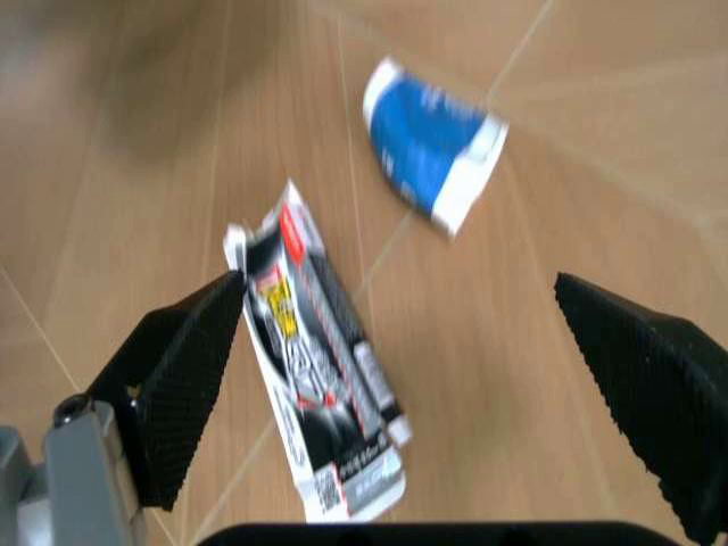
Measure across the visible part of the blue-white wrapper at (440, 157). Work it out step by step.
Physical size ≈ 11.8 cm
Edges: (363, 115), (486, 183)
Apparent size = sqrt((486 - 363)^2 + (183 - 115)^2) = 141 px
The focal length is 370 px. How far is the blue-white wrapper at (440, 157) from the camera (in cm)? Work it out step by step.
Distance = focal length * physical size / apparent size = 370 * 11.8 / 141 = 31.0 cm
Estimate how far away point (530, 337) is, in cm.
29.5
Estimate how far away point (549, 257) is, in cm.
32.0
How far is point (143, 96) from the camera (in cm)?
44.3
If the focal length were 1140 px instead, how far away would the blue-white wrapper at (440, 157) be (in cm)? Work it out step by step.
Distance = focal length * physical size / apparent size = 1140 * 11.8 / 141 = 95.4 cm
